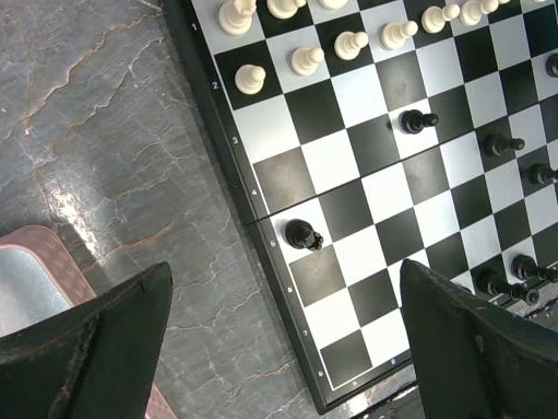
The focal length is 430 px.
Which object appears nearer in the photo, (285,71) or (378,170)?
(285,71)

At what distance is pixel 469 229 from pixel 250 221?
6.32 inches

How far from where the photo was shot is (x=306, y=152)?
25.8cm

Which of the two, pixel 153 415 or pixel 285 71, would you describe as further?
pixel 285 71

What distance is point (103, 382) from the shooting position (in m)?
0.094

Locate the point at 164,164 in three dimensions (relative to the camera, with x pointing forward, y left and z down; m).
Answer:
(0.249, 0.066, -0.026)

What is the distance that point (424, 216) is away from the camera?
28.9 cm

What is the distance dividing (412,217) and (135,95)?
18.8 cm

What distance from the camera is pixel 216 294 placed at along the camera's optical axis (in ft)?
0.878

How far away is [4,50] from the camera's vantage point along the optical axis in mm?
219

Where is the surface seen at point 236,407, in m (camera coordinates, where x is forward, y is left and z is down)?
(0.281, 0.028, 0.131)

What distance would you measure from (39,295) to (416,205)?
0.233m

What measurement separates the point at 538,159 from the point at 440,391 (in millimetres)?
273

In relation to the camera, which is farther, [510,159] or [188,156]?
[510,159]

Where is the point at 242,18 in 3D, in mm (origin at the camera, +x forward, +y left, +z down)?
(220, 18, -98)

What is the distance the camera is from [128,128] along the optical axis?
241mm

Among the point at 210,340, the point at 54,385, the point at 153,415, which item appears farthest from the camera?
the point at 210,340

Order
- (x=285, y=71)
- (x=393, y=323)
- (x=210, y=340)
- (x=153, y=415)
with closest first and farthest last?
(x=153, y=415) → (x=285, y=71) → (x=210, y=340) → (x=393, y=323)

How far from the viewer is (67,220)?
0.237 m

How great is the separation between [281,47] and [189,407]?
0.745ft

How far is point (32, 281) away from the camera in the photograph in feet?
0.756

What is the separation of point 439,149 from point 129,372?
244 mm

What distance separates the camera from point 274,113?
0.816ft
